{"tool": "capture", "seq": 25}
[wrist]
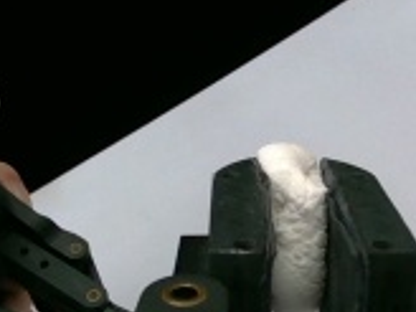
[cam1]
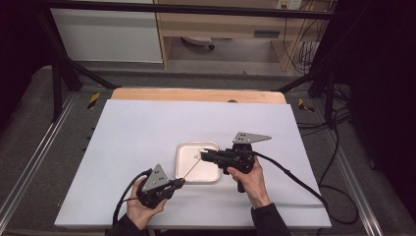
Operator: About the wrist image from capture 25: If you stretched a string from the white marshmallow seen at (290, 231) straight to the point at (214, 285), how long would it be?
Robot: Around 2.6 cm
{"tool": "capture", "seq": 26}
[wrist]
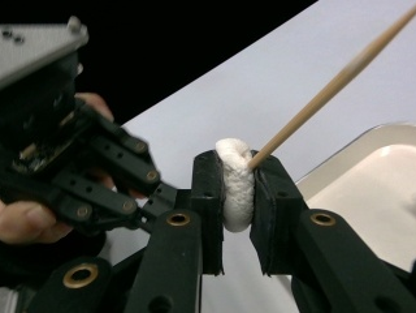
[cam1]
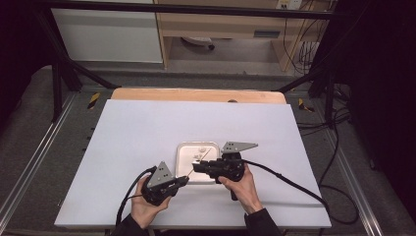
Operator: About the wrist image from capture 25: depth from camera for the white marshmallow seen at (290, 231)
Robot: Around 9.2 cm
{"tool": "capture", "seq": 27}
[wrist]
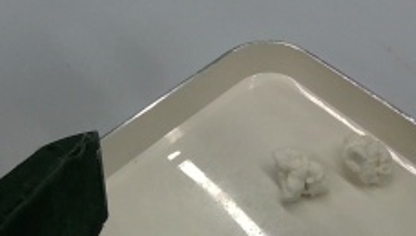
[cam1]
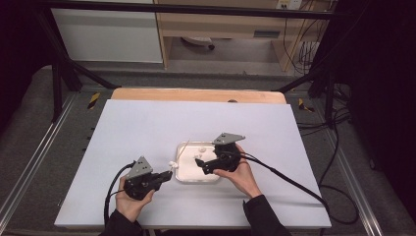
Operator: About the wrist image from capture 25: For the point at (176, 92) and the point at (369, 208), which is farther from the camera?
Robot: The point at (176, 92)
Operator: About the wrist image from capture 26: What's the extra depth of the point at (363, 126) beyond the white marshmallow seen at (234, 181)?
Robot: Around 16.4 cm
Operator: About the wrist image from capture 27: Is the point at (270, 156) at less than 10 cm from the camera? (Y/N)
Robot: N
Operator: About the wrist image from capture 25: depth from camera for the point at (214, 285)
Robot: Around 7.0 cm
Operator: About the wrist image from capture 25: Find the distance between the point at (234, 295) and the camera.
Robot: Around 7.5 cm
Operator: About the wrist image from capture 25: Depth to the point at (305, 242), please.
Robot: Around 9.1 cm
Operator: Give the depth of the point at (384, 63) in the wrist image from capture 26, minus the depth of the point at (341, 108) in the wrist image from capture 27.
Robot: 11.7 cm
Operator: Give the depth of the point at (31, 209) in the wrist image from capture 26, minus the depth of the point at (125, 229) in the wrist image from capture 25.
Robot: -26.0 cm
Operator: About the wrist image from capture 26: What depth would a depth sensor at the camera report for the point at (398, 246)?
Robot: Around 17.1 cm
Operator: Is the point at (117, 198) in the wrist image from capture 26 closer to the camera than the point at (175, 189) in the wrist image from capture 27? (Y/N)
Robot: Y
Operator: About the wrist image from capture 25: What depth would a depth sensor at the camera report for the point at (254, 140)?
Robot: Around 43.5 cm
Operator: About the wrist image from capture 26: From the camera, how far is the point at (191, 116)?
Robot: Around 41.0 cm
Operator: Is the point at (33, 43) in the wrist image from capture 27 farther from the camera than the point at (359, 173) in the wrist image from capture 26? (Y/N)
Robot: Y
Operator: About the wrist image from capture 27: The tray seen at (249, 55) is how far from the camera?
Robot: Around 21.5 cm
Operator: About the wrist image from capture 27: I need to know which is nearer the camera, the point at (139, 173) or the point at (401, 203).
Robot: The point at (401, 203)
